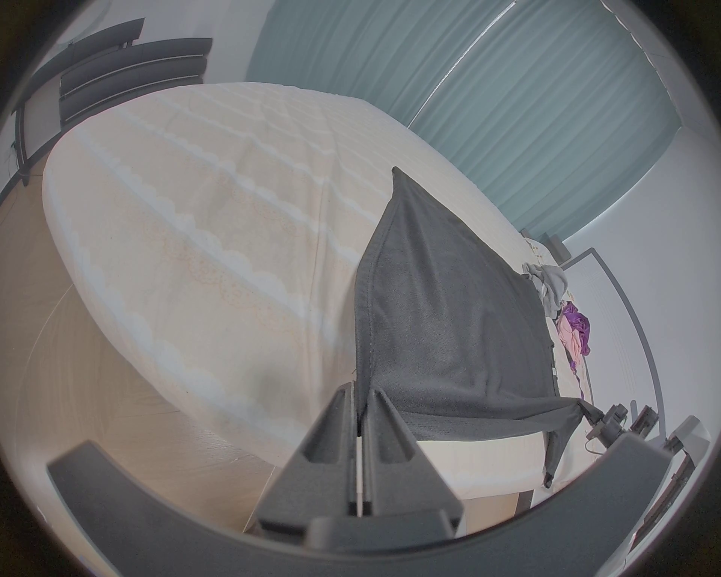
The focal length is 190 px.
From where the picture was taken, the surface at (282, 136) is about 233 millimeters away.
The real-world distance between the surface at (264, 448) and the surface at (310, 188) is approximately 236 millimeters.
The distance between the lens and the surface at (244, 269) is 126 millimeters.
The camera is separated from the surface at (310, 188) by 202 millimeters.
